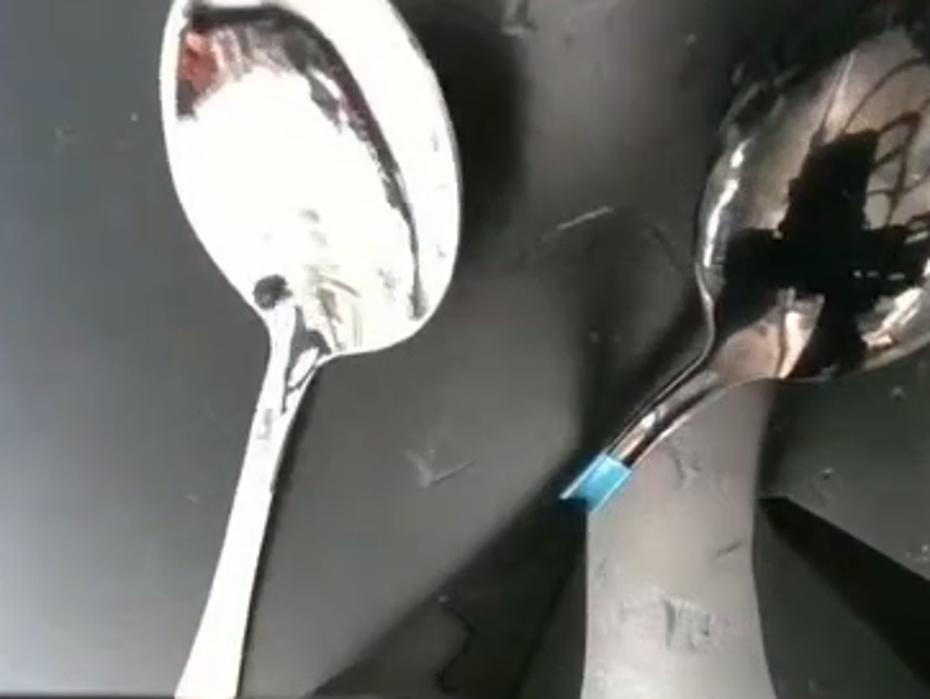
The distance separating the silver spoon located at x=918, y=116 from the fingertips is 58 millimetres.
